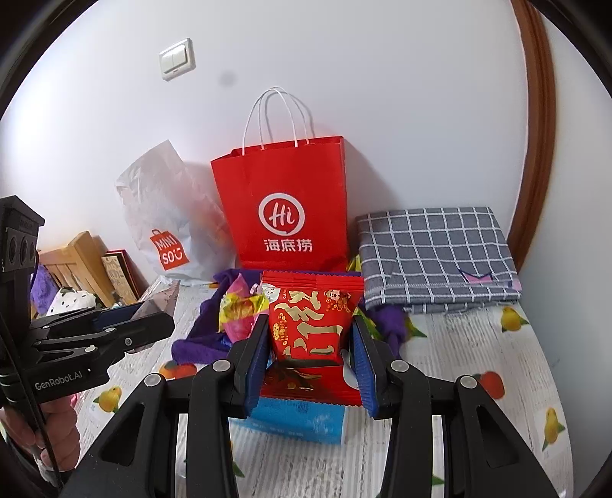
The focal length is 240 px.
Raising the minimum range of a depth filter until one of the red snack packet at <311, 307> or the blue tissue pack at <317, 422> is dropped, which goes first?
the red snack packet
In a top-to-bottom list of what's in the photo, would the blue tissue pack at <317, 422> be placed after the red snack packet at <311, 307>?
yes
